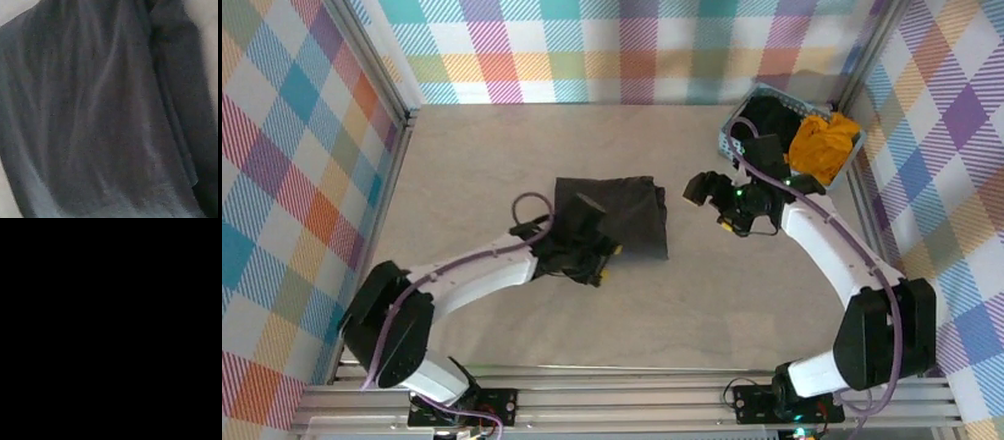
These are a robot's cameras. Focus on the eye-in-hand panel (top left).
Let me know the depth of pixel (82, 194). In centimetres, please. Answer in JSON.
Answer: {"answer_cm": 27.4}
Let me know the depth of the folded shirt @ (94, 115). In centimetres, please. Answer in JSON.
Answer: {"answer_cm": 26.2}
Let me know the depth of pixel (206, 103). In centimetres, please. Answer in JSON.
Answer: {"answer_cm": 23.7}
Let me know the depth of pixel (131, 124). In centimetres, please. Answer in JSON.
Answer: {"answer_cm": 23.7}
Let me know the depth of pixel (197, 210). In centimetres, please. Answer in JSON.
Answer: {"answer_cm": 20.8}
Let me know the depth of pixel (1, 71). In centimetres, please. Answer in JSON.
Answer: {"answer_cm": 36.6}
